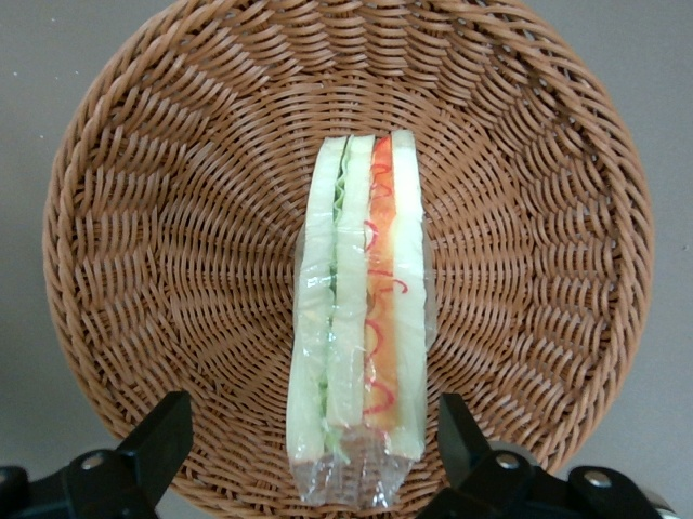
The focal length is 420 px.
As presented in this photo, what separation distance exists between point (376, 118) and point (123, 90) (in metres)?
0.123

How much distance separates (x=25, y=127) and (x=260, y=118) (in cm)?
14.6

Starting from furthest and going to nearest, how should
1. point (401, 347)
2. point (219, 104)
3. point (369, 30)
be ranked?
point (219, 104) → point (369, 30) → point (401, 347)

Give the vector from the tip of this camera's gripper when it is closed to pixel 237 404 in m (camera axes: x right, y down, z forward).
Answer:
(-0.057, 0.034, 0.095)

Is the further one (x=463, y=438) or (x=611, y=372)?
(x=611, y=372)

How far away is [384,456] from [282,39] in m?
0.190

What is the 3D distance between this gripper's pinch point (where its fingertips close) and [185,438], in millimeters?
49

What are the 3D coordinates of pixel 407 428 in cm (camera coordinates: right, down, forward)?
(1.9, 5.4, 13.7)

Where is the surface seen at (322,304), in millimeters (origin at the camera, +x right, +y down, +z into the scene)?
(-10, 15, 156)

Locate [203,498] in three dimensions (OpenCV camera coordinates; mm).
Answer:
(-79, 127, 226)

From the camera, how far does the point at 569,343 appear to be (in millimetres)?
217

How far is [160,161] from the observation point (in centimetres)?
22.7

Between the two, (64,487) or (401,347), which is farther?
(401,347)

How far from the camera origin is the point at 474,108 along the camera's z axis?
8.56 inches

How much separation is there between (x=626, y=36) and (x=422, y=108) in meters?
0.119

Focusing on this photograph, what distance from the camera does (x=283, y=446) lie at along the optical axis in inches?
10.23

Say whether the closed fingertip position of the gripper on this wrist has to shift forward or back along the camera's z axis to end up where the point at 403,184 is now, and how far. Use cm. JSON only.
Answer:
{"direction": "forward", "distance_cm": 2.0}

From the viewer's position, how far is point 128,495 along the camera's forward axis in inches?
3.40

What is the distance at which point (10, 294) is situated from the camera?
269mm

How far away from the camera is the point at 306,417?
0.138 metres

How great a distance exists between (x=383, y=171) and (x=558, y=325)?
4.96 inches

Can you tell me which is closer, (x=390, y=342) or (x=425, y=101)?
(x=390, y=342)

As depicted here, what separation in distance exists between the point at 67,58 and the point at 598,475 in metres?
0.312

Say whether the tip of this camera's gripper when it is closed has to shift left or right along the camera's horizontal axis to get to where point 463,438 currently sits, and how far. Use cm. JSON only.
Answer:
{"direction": "right", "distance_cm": 4.4}

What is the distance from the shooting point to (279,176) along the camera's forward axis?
23.5 centimetres

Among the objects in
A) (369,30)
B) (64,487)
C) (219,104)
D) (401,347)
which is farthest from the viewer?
(219,104)

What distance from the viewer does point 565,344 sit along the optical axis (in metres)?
0.218
